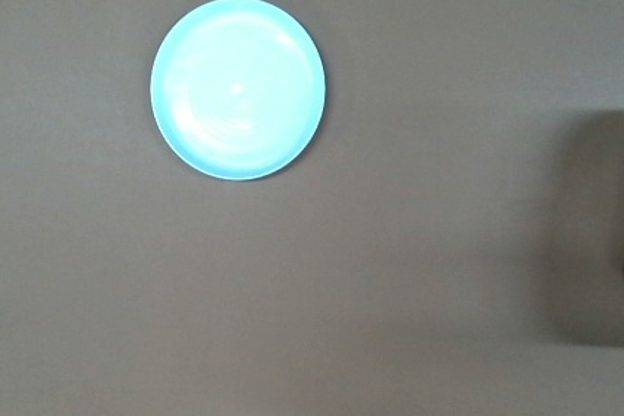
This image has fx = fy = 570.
Input: Planning a pinch grasp: is the light blue plate narrower than the 9.5 centimetres finger gap? Write 1 for yes and 0 for no.
Output: 0
Input: The light blue plate — depth? Answer in a sentence.
Output: I'd estimate 60.3 centimetres.
